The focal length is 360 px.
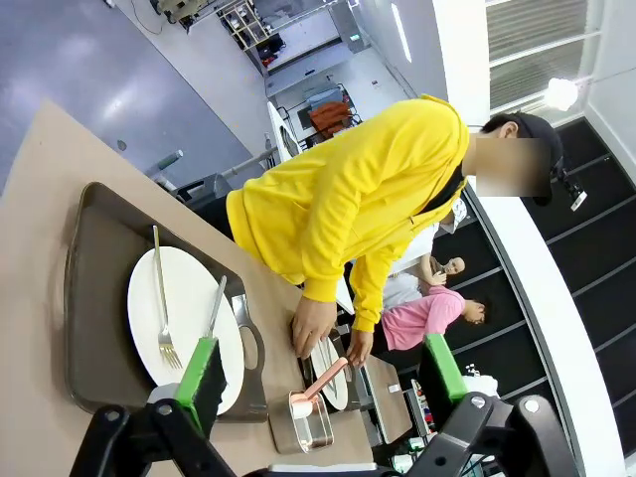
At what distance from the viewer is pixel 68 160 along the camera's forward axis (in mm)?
393

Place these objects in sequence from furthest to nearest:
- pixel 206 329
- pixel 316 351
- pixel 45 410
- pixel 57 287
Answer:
pixel 316 351 → pixel 206 329 → pixel 57 287 → pixel 45 410

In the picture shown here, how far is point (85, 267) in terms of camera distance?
0.368 meters

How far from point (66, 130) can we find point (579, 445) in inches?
165.93

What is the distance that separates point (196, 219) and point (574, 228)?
391.8cm

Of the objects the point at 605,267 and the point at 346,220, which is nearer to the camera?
the point at 346,220

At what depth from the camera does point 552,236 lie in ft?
10.762

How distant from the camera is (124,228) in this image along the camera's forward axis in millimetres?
463

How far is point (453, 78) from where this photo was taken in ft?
9.539

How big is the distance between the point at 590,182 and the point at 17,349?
460.0 centimetres

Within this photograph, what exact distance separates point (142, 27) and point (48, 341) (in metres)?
3.079

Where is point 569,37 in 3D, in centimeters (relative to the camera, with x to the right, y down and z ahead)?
(267.4, -218.6, 267.3)

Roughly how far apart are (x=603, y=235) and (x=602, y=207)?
330 millimetres

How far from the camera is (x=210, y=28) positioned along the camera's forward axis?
13.280 feet

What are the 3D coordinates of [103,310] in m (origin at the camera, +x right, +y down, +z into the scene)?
(-0.253, 0.079, 0.373)

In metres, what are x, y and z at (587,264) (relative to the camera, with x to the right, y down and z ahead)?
(2.825, 0.217, 3.017)

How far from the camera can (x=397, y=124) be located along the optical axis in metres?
0.760

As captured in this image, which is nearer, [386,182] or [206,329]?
[206,329]

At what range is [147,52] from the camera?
2.392 m

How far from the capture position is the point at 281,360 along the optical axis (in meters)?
0.784

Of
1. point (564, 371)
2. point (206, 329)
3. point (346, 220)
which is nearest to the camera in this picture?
point (206, 329)

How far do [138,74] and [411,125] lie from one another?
89.33 inches

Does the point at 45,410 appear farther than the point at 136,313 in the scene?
No
